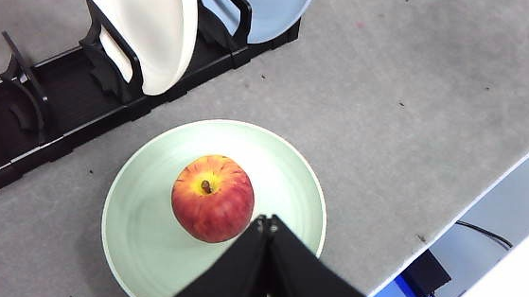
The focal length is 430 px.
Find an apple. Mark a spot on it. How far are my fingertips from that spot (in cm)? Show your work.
Where the fingertips would meet: at (266, 229), depth ≈ 13.3 cm
Apple: at (213, 197), depth ≈ 35.5 cm
Forward = object depth − fingertip depth = 35.5 − 13.3 = 22.2 cm
Right of the fingertips ≈ -4.4 cm
Down from the fingertips ≈ 1.8 cm
Straight-line distance = √(forward² + right² + down²) = √(22.2² + (-4.4)² + 1.8²) = 22.7 cm
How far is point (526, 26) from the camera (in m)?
0.597
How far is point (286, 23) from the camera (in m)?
0.475
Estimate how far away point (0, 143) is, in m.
0.422
